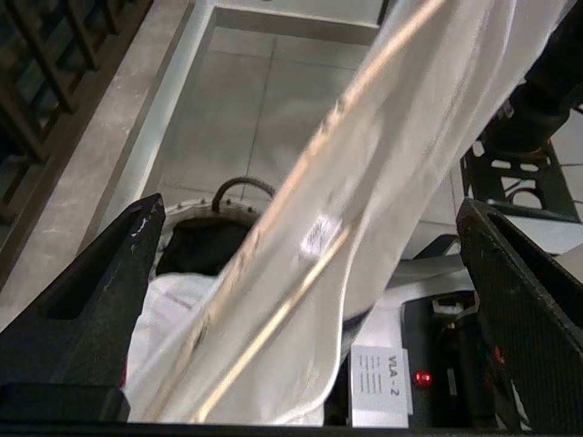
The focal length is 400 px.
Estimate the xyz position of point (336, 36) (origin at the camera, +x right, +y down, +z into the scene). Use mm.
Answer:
(169, -702, 1532)

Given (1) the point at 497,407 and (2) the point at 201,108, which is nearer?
(1) the point at 497,407

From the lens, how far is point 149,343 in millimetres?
533

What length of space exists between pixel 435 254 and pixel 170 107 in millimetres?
738

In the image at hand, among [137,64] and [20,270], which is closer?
[20,270]

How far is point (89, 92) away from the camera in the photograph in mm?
823

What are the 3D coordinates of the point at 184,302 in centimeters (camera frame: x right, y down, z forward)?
(-15.7, 12.2, 56.9)

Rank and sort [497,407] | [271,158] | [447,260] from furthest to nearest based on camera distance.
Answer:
[271,158] → [447,260] → [497,407]

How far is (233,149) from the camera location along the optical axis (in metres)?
1.227

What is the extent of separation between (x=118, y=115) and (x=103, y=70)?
0.110 metres

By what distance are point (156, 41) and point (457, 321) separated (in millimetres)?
943

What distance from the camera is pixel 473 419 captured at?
0.582 m

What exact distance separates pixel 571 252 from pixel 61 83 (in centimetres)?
82.0

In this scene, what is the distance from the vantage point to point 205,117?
130.5 cm

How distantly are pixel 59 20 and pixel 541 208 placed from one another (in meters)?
0.911

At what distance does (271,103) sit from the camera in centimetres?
133.0

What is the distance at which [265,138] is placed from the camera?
1.240 m

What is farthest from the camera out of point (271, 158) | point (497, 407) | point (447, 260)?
point (271, 158)

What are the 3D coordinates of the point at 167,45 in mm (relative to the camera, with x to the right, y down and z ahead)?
(-318, -445, 1005)

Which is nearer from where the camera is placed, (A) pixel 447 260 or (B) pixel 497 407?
(B) pixel 497 407

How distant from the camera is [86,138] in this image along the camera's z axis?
0.812 meters

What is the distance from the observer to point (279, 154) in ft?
3.935

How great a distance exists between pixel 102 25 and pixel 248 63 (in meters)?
0.630
